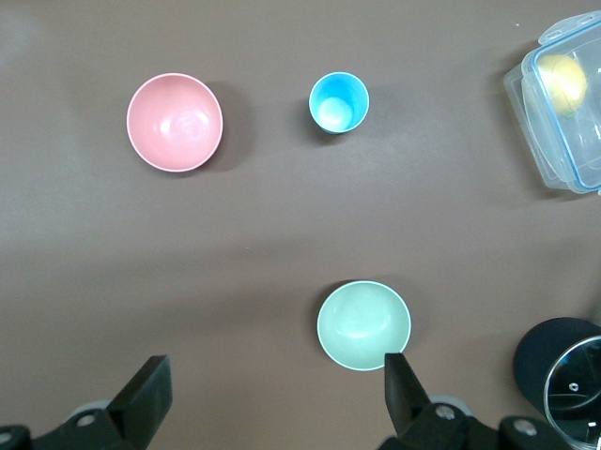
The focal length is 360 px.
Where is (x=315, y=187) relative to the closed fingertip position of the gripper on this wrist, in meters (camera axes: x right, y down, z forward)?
(0.029, -0.119, 0.392)

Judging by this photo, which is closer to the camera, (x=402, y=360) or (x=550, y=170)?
(x=402, y=360)

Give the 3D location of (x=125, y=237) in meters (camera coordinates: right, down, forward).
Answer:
(-0.281, 0.018, 0.573)

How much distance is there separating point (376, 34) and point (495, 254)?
378mm

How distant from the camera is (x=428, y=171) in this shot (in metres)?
0.547

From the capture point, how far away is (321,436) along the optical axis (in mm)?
601

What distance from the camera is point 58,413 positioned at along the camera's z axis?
0.609 meters

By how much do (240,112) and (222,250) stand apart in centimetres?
21.3

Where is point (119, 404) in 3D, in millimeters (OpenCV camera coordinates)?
(-58, 56, 114)

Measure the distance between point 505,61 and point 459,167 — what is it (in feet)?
0.542

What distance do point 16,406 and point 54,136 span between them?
1.504ft

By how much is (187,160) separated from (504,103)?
479 millimetres

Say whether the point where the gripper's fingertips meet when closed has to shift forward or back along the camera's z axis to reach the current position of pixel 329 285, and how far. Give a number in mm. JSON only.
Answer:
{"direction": "forward", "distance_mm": 409}

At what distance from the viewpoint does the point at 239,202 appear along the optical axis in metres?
0.561

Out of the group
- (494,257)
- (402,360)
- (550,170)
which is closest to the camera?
(402,360)

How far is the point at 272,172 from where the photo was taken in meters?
0.555

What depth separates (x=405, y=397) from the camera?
0.382 feet

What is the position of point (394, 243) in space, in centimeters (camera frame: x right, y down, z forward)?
(14.2, 2.6, 56.2)

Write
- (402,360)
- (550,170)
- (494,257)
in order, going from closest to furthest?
(402,360) < (550,170) < (494,257)

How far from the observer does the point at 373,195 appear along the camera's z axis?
554 mm

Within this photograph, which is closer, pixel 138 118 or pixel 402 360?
pixel 402 360

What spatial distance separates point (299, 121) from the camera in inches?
21.45

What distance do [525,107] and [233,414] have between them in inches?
25.52

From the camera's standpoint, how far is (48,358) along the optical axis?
599 millimetres

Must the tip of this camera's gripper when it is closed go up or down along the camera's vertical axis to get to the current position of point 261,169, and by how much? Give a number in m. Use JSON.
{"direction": "up", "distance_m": 0.147}

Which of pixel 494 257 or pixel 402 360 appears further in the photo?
pixel 494 257

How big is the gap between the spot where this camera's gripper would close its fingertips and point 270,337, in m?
0.439
